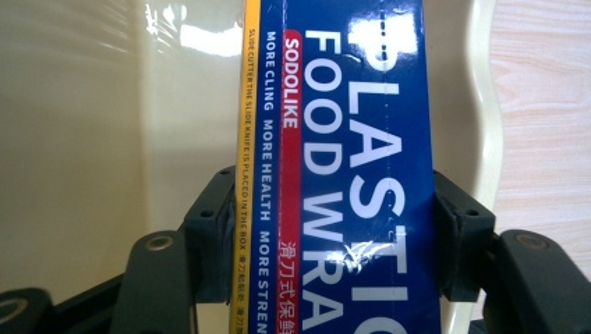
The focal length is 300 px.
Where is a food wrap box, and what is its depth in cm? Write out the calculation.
Position in the image: (349, 173)
Edges: (254, 167), (431, 167)
Span in pixels = 431 - 254 = 177 px
Physical span ~ 4.8 cm
Depth = focal length * physical span / span in pixels = 300 * 4.8 / 177 = 8.1 cm
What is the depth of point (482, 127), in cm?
10.1
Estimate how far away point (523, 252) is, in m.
0.06
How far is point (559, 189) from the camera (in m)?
0.31
